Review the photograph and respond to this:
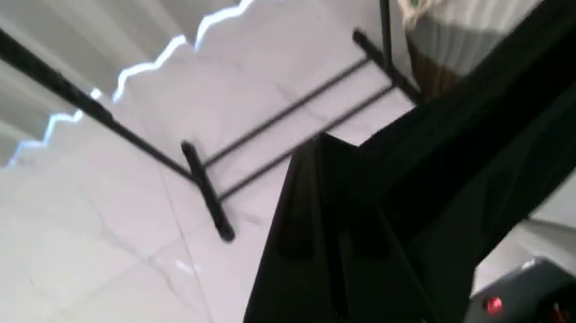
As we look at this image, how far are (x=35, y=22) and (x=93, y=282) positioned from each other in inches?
35.62

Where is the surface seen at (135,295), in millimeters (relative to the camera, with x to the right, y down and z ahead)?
(-463, 410, 1055)

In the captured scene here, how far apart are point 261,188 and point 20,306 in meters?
0.902

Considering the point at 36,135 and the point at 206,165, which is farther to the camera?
the point at 36,135

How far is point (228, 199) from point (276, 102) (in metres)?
0.379

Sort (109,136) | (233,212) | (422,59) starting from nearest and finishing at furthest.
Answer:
(422,59)
(233,212)
(109,136)

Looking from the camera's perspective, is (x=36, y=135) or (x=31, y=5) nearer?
(x=31, y=5)

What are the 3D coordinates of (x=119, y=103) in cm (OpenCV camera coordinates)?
(-69.9, -24.3, 143.9)

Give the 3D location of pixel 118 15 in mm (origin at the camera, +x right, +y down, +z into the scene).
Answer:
(-631, -546, 1286)

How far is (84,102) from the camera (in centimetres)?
69.5

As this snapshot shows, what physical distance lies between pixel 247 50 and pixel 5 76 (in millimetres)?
907

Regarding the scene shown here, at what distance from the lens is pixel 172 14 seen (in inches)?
53.61

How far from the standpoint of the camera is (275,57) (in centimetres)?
131.1

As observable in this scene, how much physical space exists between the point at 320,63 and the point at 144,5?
711 millimetres

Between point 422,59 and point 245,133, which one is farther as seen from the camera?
point 245,133

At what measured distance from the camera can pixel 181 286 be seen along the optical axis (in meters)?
1.028

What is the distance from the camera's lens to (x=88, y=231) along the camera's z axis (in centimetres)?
120.6

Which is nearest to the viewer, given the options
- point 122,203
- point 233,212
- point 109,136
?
point 233,212

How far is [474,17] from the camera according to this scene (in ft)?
2.353

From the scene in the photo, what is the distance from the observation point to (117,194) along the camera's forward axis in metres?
1.242

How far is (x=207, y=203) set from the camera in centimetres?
108.2

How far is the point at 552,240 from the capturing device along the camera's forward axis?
609mm

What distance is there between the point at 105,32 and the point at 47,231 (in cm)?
77.4
